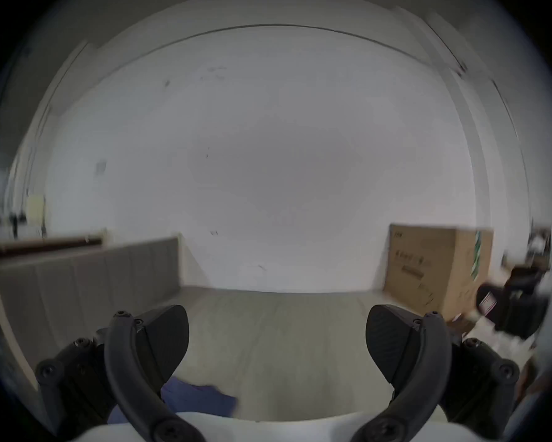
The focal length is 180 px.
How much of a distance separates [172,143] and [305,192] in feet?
3.537

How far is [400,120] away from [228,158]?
4.829 feet

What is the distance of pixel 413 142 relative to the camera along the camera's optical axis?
1.121 m

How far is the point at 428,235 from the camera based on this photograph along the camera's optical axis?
0.744 metres

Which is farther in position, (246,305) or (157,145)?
(157,145)

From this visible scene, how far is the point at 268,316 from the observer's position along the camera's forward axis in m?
0.791

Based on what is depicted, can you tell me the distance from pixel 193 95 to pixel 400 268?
2073 mm

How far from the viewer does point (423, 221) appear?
1.130 m

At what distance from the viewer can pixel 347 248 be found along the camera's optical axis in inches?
44.82

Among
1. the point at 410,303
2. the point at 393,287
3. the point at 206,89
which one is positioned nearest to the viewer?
the point at 410,303

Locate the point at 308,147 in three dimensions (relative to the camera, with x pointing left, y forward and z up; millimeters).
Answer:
(-225, 1145, 508)

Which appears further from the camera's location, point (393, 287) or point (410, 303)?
point (393, 287)

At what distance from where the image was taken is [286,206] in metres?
1.142

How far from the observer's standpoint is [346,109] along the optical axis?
1.140 m

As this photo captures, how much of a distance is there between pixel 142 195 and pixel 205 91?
998 millimetres

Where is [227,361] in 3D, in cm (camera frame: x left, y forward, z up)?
(16.0, 44.5, -45.9)

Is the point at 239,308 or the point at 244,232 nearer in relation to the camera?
the point at 239,308

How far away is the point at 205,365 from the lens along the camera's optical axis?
40.4 centimetres

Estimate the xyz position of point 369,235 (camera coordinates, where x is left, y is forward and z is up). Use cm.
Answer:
(-66.0, 113.9, -9.7)

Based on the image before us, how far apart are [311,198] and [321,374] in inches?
38.29

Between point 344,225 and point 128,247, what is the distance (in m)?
1.247

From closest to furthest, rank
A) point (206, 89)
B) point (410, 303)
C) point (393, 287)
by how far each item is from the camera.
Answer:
point (410, 303) < point (393, 287) < point (206, 89)

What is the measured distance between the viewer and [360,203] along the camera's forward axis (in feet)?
3.740
